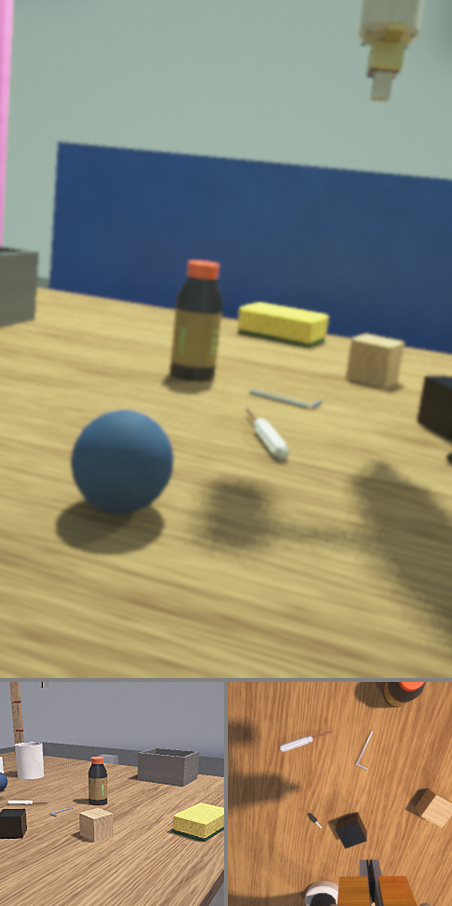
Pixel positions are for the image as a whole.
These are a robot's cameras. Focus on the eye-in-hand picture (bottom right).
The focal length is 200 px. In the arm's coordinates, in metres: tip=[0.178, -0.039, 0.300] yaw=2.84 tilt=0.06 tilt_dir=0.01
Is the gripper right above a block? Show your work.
Block: at (435, 807)
Going straight down, the gripper lands at: (364, 775)
Offset right in the image ≈ 0.123 m
Offset up in the image ≈ -0.045 m
Image right, in the arm's axes = (cos(yaw), sin(yaw)) = (cos(2.84), sin(2.84)) = (-0.955, 0.297)
Image up, in the arm's axes = (-sin(yaw), cos(yaw)) = (-0.297, -0.955)
Move = offset right × image right + offset up × image up = 0.123 × (-0.955, 0.297) + (-0.045) × (-0.297, -0.955) = (-0.104, 0.080) m
Goal = tip + move = (0.178, -0.039) + (-0.104, 0.080) = (0.074, 0.041) m
Length of the move = √((-0.104)² + 0.080²) = 0.131 m
Lined up (within 0.02 m)? 0.131 ≥ 0.02, so no
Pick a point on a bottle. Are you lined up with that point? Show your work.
Bottle: at (403, 688)
Going straight down, the gripper lands at: (364, 775)
Offset right in the image ≈ 0.042 m
Offset up in the image ≈ 0.127 m
Image right, in the arm's axes = (cos(yaw), sin(yaw)) = (cos(2.84), sin(2.84)) = (-0.955, 0.297)
Image up, in the arm's axes = (-sin(yaw), cos(yaw)) = (-0.297, -0.955)
Move = offset right × image right + offset up × image up = 0.042 × (-0.955, 0.297) + 0.127 × (-0.297, -0.955) = (-0.078, -0.109) m
Goal = tip + move = (0.178, -0.039) + (-0.078, -0.109) = (0.100, -0.148) m
Length of the move = √((-0.078)² + (-0.109)²) = 0.134 m
Lined up (within 0.02 m)? 0.134 ≥ 0.02, so no
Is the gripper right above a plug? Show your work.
Plug: at (314, 819)
Going straight down, the gripper lands at: (364, 775)
Offset right in the image ≈ -0.101 m
Offset up in the image ≈ -0.089 m
Image right, in the arm's axes = (cos(yaw), sin(yaw)) = (cos(2.84), sin(2.84)) = (-0.955, 0.297)
Image up, in the arm's axes = (-sin(yaw), cos(yaw)) = (-0.297, -0.955)
Move = offset right × image right + offset up × image up = -0.101 × (-0.955, 0.297) + (-0.089) × (-0.297, -0.955) = (0.123, 0.055) m
Goal = tip + move = (0.178, -0.039) + (0.123, 0.055) = (0.301, 0.016) m
Length of the move = √(0.123² + 0.055²) = 0.135 m
Lined up (within 0.02 m)? 0.135 ≥ 0.02, so no
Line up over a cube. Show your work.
Cube: at (351, 830)
Going straight down, the gripper lands at: (364, 775)
Offset right in the image ≈ -0.023 m
Offset up in the image ≈ -0.093 m
Image right, in the arm's axes = (cos(yaw), sin(yaw)) = (cos(2.84), sin(2.84)) = (-0.955, 0.297)
Image up, in the arm's axes = (-sin(yaw), cos(yaw)) = (-0.297, -0.955)
Move = offset right × image right + offset up × image up = -0.023 × (-0.955, 0.297) + (-0.093) × (-0.297, -0.955) = (0.050, 0.082) m
Goal = tip + move = (0.178, -0.039) + (0.050, 0.082) = (0.228, 0.043) m
Length of the move = √(0.050² + 0.082²) = 0.096 m
Lined up before moving (within 0.02 m)? 0.096 ≥ 0.02, so no
